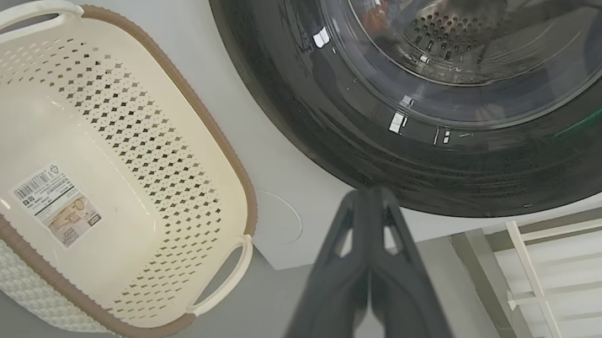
Question: Are the camera and the spot at pixel column 92, row 271 separated by more than 20 cm? (Y/N)
Answer: Y

Question: Does the spot at pixel column 52, row 194 fall at a range of less than 20 cm from the camera? (Y/N)
Answer: N

Question: From where this photo was taken, how far away is the spot at pixel column 85, row 76 (cm)? Tell me briefly.
Answer: Around 46.8 cm.

Question: The spot at pixel column 457, row 223 is how far from the spot at pixel column 85, row 76 (cm)? Tell me briefly.
Answer: Roughly 44.6 cm in a straight line.

Question: Is the spot at pixel column 457, row 223 or is the spot at pixel column 10, row 277 the farther one from the camera? Answer in a sentence.
Answer: The spot at pixel column 457, row 223 is further away.

Question: Which of these two is further from the camera: the spot at pixel column 162, row 49, the spot at pixel column 481, row 87? Answer in a sentence.
Answer: I'd go with the spot at pixel column 162, row 49.

Question: If you stretched a string from the spot at pixel column 10, row 277 straight to the spot at pixel column 52, row 194, how long would it be (cm)? Tell me briefly.
Answer: Around 12.0 cm, point to point.

Question: What is the direct line distance between the spot at pixel column 162, row 49 and the spot at pixel column 92, row 271 (cm)? Tell me briefly.
Answer: Somewhere around 24.3 cm.

